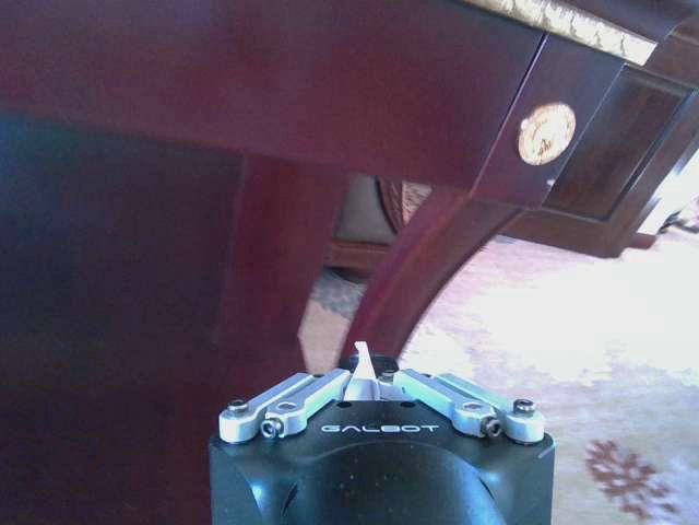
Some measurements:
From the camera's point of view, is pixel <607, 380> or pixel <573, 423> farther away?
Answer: pixel <607, 380>
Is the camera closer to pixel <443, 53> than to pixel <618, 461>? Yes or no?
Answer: yes
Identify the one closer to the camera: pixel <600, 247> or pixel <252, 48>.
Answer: pixel <252, 48>
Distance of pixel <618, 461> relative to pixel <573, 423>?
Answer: approximately 0.120 m
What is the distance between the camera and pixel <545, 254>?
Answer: approximately 1.928 m
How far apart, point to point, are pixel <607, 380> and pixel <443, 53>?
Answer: approximately 1.369 m
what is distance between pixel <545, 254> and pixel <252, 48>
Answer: approximately 1.958 m
